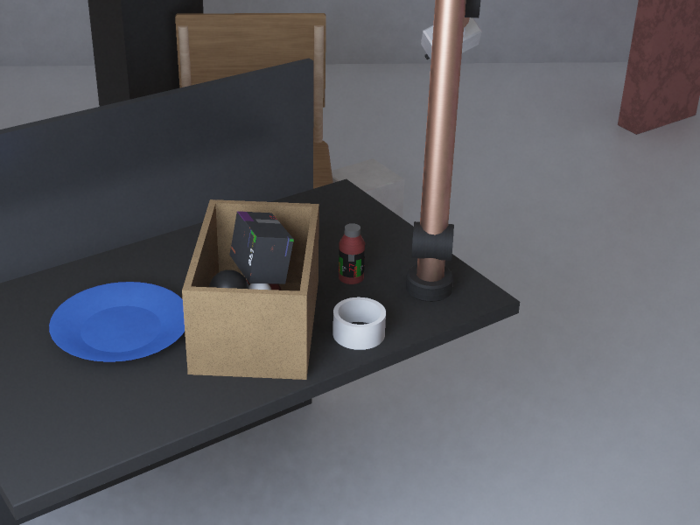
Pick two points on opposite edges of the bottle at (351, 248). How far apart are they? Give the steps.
Physical size ≈ 11.9 cm
Endpoints: (351, 223), (351, 283)
Size in the image = 283 - 223 = 60 px
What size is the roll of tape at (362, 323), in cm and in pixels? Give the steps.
Physical size ≈ 8.8 cm
Endpoints: (334, 322), (384, 324)
Size in the image = √((384 - 334)² + (324 - 322)²) = 50 px
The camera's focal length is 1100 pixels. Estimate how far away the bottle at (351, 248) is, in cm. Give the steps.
Depth = focal length · physical size / size in the image = 1100 · 11.9 / 60 = 218.2 cm
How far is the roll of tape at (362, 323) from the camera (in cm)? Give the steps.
Depth = focal length · physical size / size in the image = 1100 · 8.8 / 50 = 193.6 cm
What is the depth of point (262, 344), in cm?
180.8
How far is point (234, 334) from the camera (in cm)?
180.0
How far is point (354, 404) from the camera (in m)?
2.971
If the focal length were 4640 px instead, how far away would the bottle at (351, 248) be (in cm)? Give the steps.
Depth = focal length · physical size / size in the image = 4640 · 11.9 / 60 = 920.3 cm
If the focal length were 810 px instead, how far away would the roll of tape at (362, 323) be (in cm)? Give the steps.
Depth = focal length · physical size / size in the image = 810 · 8.8 / 50 = 142.6 cm
